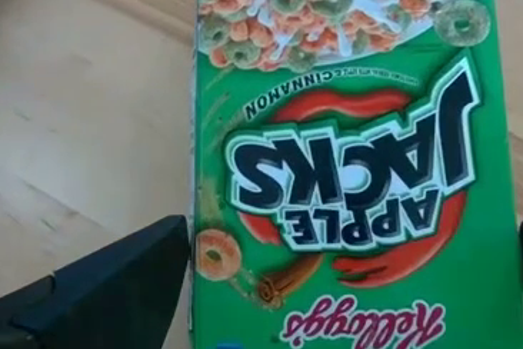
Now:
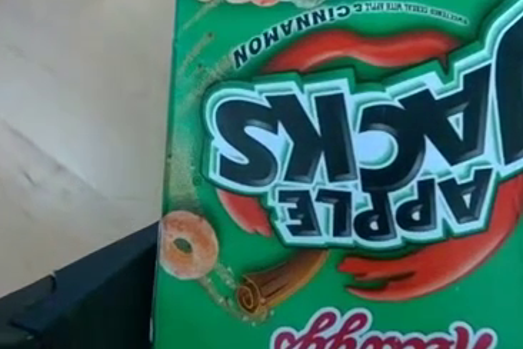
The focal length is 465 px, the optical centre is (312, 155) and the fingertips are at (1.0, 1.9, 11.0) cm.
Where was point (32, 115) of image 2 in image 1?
[44, 170]
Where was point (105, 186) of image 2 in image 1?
[114, 225]
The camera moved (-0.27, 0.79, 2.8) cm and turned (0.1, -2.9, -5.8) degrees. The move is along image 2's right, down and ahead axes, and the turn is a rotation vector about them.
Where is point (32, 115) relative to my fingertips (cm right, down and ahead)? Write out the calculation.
Match in image 1: (44, 170)
Lens distortion: small
Corrected for the turn = (44, 170) rotated by (-0.1, 2.9, 5.8) degrees = (74, 145)
Parallax in x = 74 - 32 = 42 px
Pixels from centre = 74 - 312 = -238 px
Depth = (focal length * move right - pixels from centre * move ahead) / parallax = (465 * (-0.27) - (-238) * 2.8) / 42 = (-125.55 - (-666.4)) / 42 = 540.85 / 42 = 12.9 cm
Right of the camera = (x - centre x) * depth / focal length = (32 - 312) * 12.9 / 465 = -7.8 cm
Down from the camera = (y - centre y) * depth / focal length = (115 - 155) * 12.9 / 465 = -1.1 cm
From the fingertips = (right, down, depth) - fingertips = (-7.8, -1.1, 12.9) - (1.0, 1.9, 11.0) = (-8.8, -3.0, 1.9) cm
Would closing now pinch that exact spot? no
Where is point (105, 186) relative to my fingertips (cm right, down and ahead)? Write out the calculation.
Match in image 1: (114, 225)
Lens distortion: small
Corrected for the turn = (114, 225) rotated by (-0.1, 2.9, 5.8) degrees = (135, 206)
Parallax in x = 135 - 105 = 30 px
Pixels from centre = 135 - 312 = -177 px
Depth = (focal length * move right - pixels from centre * move ahead) / parallax = (465 * (-0.27) - (-177) * 2.8) / 30 = (-125.55 - (-495.6)) / 30 = 370.05 / 30 = 12.3 cm
Right of the camera = (x - centre x) * depth / focal length = (105 - 312) * 12.3 / 465 = -5.5 cm
Down from the camera = (y - centre y) * depth / focal length = (186 - 155) * 12.3 / 465 = 0.8 cm
From the fingertips = (right, down, depth) - fingertips = (-5.5, 0.8, 12.3) - (1.0, 1.9, 11.0) = (-6.5, -1.1, 1.3) cm
Would closing now pinch that exact spot? no
